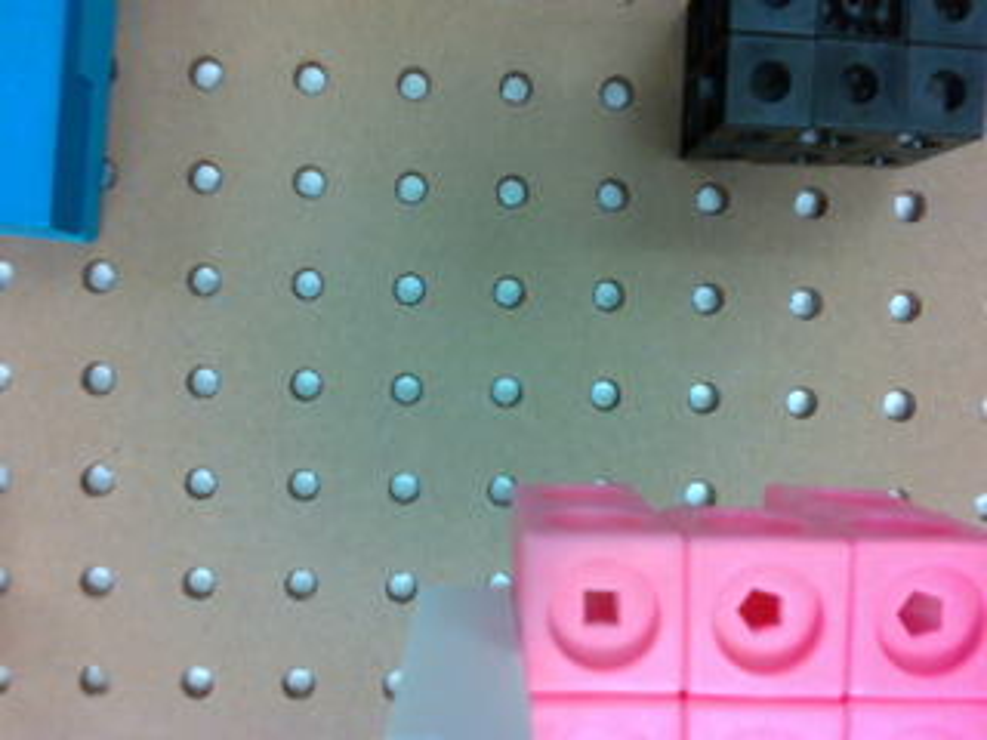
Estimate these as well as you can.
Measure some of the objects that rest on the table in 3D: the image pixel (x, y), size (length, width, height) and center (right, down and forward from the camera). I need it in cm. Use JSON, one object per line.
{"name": "black plastic cube block", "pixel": [754, 90], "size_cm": [2.3, 2.1, 3.9], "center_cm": [5.5, -6.0, 22.0]}

